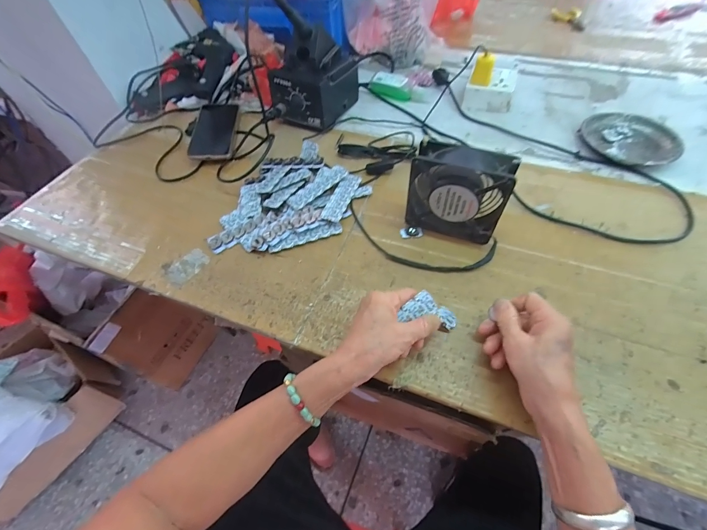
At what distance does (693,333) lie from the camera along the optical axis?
1.184 feet

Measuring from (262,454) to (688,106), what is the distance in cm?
90.2

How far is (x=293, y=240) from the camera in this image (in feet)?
1.510

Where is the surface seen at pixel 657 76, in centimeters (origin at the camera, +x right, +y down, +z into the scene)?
(62.2, -38.5, 65.5)

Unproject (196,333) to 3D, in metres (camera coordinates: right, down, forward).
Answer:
(-0.538, 0.234, 1.094)

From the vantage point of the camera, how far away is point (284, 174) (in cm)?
51.5

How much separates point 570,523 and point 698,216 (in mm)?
457

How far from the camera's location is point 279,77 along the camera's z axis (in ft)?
1.865

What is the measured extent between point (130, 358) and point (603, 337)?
1.055 m

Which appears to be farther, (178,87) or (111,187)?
(178,87)

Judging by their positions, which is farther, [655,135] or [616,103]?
[616,103]

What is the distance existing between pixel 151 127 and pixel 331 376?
0.642 metres

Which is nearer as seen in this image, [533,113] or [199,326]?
[533,113]

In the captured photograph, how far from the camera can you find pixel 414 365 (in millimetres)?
359

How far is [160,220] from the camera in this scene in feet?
1.641

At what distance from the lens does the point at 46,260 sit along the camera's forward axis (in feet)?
2.853

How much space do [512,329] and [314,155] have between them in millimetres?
408

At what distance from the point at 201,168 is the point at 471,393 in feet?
1.801

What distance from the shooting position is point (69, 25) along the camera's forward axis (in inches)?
21.18

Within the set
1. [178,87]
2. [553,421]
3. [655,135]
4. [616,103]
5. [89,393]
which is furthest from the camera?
[89,393]

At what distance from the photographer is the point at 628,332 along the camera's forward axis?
0.366 metres

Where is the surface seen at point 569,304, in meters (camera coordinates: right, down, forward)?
(0.262, 0.048, 0.388)

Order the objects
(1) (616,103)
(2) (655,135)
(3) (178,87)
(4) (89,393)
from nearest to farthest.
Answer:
(2) (655,135) → (1) (616,103) → (3) (178,87) → (4) (89,393)
